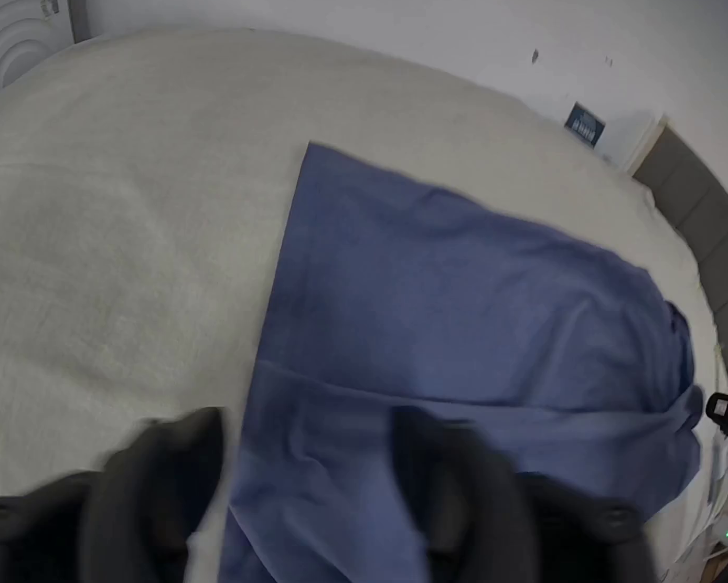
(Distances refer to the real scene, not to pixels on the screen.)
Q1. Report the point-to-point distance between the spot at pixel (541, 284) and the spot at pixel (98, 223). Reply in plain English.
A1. distance from the spot at pixel (541, 284) to the spot at pixel (98, 223) is roughly 0.380 meters

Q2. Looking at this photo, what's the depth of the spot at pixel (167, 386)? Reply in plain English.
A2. From the lens, the spot at pixel (167, 386) is about 0.131 meters away.

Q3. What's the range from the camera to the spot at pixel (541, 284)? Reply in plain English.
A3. The distance between the lens and the spot at pixel (541, 284) is 0.252 meters.

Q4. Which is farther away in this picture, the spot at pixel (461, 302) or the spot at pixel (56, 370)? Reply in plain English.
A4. Looking at the spot at pixel (461, 302) and the spot at pixel (56, 370), the one further back is the spot at pixel (461, 302).

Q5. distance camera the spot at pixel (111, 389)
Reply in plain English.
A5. Along the camera's viewing axis, the spot at pixel (111, 389) is 0.117 meters out.

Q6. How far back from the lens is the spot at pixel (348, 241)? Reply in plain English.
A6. The spot at pixel (348, 241) appears at a camera distance of 0.214 meters.

